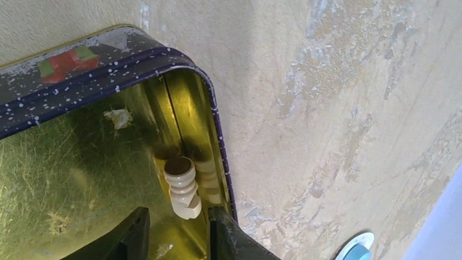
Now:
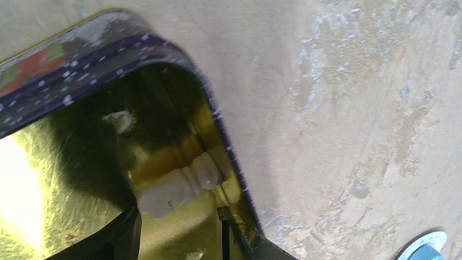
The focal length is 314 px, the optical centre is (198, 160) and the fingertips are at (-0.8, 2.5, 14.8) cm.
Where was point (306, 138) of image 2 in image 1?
[284, 141]
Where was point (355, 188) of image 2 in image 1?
[313, 188]
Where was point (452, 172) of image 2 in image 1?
[381, 182]
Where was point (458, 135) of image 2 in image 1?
[387, 151]
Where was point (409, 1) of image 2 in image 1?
[362, 45]
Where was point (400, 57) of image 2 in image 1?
[353, 85]
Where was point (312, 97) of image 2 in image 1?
[292, 108]
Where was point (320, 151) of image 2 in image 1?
[292, 153]
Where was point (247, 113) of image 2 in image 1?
[246, 116]
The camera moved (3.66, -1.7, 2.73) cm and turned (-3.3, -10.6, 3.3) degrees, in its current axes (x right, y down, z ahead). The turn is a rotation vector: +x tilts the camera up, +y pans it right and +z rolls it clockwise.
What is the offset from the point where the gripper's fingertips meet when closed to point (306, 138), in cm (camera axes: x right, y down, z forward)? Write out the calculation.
Match in image 1: (284, 141)
Lens distortion: small
With the camera's turn undone = (284, 141) rotated by (3.3, 10.6, -3.3) degrees = (349, 114)
Disparity in x = 349 - 306 = 43 px
Pixels from centre = 349 - 198 = 151 px
Depth = (focal length * move right - pixels from centre * move ahead) / disparity = (314 * 3.66 - 151 * 2.73) / 43 = (1149.24 - 412.23) / 43 = 737.01 / 43 = 17.1 cm
Right of the camera = (x - centre x) * depth / focal length = (306 - 198) * 17.1 / 314 = 5.9 cm
Down from the camera = (y - centre y) * depth / focal length = (138 - 160) * 17.1 / 314 = -1.2 cm
Offset = (right, down, depth) - fingertips = (5.9, -1.2, 17.1) - (-0.8, 2.5, 14.8) = (6.7, -3.7, 2.3) cm
Is that point where the fingertips would close? no
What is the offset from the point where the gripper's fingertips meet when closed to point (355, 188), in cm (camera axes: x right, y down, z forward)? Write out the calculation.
Match in image 1: (313, 188)
Lens distortion: small
With the camera's turn undone = (313, 188) rotated by (3.3, 10.6, -3.3) degrees = (385, 163)
Disparity in x = 385 - 355 = 30 px
Pixels from centre = 385 - 198 = 187 px
Depth = (focal length * move right - pixels from centre * move ahead) / disparity = (314 * 3.66 - 187 * 2.73) / 30 = (1149.24 - 510.51) / 30 = 638.73 / 30 = 21.3 cm
Right of the camera = (x - centre x) * depth / focal length = (355 - 198) * 21.3 / 314 = 10.7 cm
Down from the camera = (y - centre y) * depth / focal length = (188 - 160) * 21.3 / 314 = 1.9 cm
Offset = (right, down, depth) - fingertips = (10.7, 1.9, 21.3) - (-0.8, 2.5, 14.8) = (11.5, -0.6, 6.5) cm
Is that point where the fingertips would close? no
